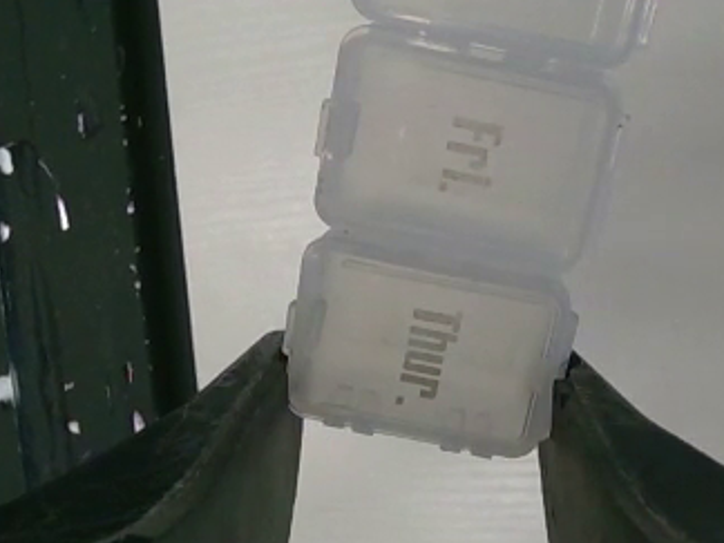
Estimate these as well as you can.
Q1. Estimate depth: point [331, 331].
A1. 13 centimeters

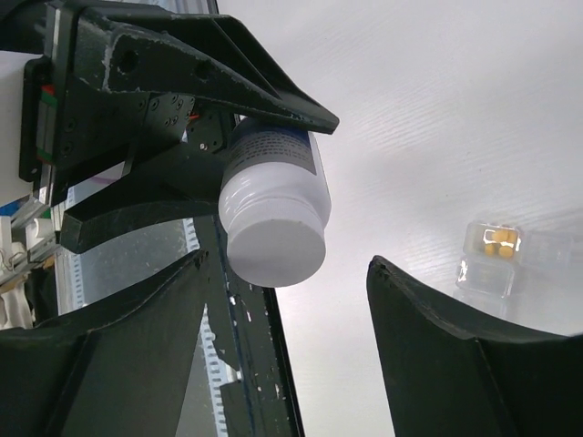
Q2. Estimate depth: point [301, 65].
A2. 42 centimeters

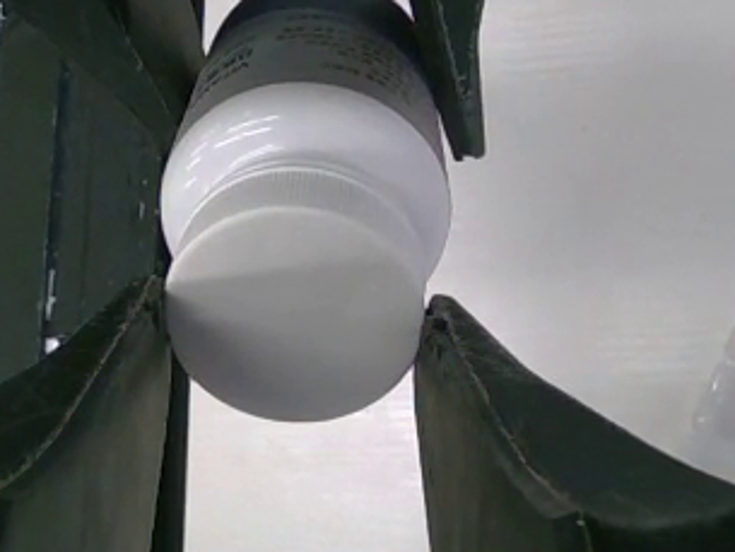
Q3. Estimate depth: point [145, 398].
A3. 13 centimeters

